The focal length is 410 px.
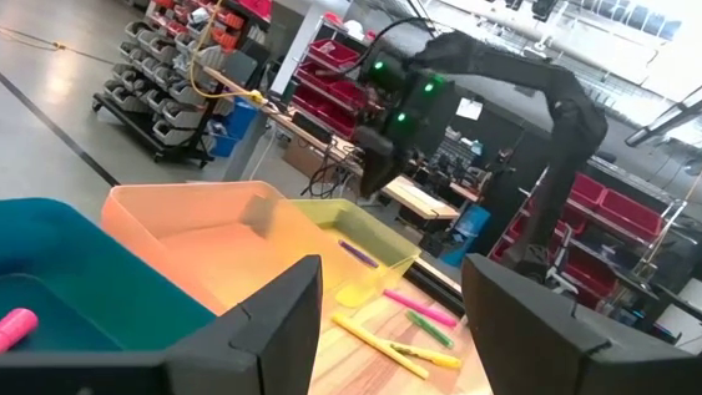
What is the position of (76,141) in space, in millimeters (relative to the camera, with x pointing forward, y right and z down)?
(2607, -1758, -359)

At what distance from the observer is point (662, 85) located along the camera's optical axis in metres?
3.94

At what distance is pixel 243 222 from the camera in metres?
0.57

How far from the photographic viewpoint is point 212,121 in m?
3.23

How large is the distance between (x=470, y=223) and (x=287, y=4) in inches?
148.89

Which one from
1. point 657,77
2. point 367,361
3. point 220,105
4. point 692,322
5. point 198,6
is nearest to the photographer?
point 367,361

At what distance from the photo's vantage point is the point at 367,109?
67.1 centimetres

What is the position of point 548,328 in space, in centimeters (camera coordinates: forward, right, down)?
(6.6, 3.3, 2.2)

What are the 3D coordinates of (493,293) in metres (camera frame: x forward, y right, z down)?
(0.086, 0.031, 0.021)

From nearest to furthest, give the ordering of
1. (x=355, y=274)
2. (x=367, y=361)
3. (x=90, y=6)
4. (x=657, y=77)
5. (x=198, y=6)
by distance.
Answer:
(x=367, y=361) → (x=355, y=274) → (x=198, y=6) → (x=657, y=77) → (x=90, y=6)

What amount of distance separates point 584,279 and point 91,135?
13.839 feet

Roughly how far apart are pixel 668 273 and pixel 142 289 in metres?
4.51

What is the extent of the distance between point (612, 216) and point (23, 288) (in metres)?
4.37

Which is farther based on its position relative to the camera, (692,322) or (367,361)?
(692,322)

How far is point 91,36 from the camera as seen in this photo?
4.53 meters

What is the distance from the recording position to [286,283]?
0.09 metres

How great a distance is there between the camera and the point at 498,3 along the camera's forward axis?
4.47m

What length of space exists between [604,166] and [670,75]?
1.05 m

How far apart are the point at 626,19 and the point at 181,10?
389.9 centimetres

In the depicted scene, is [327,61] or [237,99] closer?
[237,99]

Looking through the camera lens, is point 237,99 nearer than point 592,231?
Yes

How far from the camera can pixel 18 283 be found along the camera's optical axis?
12.71 inches

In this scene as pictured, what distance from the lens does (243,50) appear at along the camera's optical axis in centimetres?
274.0
